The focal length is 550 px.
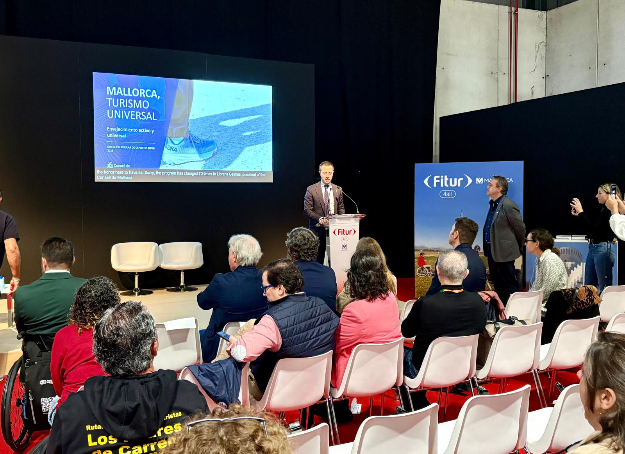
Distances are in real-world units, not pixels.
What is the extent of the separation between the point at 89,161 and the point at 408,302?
15.7 ft

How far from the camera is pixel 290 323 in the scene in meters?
2.88

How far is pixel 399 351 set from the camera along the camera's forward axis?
3209 mm

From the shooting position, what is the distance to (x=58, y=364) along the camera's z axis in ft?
8.10

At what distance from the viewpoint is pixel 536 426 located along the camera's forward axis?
2652 millimetres

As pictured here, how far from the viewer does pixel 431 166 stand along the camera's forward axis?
7.73 metres

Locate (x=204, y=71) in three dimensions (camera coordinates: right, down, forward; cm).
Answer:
(-153, -222, 783)

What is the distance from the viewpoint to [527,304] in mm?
4531

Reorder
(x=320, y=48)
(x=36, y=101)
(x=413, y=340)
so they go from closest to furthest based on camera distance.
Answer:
(x=413, y=340)
(x=36, y=101)
(x=320, y=48)

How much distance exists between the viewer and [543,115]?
8.17 m

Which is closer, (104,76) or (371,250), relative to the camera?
(371,250)

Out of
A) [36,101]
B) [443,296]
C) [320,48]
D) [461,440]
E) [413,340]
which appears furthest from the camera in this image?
[320,48]

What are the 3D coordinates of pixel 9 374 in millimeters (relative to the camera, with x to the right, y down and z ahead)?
(-1648, 803, 2990)

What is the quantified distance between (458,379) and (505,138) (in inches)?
250

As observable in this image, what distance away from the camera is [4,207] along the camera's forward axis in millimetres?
6852

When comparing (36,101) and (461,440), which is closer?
(461,440)

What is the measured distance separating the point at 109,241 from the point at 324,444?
20.4 ft

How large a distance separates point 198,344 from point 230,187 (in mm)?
4941

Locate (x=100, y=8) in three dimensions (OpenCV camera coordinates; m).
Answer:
(-2.92, -3.01, 7.55)

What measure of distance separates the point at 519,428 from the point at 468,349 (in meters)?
0.91

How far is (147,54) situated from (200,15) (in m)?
1.23

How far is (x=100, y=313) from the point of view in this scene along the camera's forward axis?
251cm
